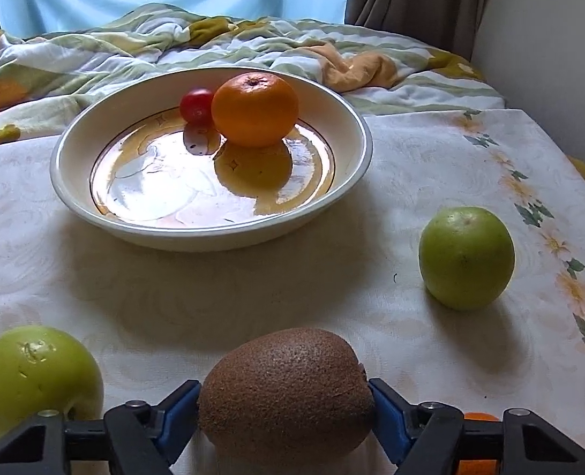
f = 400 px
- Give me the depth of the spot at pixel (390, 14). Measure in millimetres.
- Roughly 1198 mm.
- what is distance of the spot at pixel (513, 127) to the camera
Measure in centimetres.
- It's roughly 34.9 cm from the lens.
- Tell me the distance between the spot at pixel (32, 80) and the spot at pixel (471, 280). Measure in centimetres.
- Roughly 89.9 cm in a straight line.
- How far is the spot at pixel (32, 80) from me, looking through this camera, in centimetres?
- 68.4 cm or so.
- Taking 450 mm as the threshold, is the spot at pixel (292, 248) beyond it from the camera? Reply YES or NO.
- NO
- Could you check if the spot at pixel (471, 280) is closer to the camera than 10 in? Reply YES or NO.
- YES
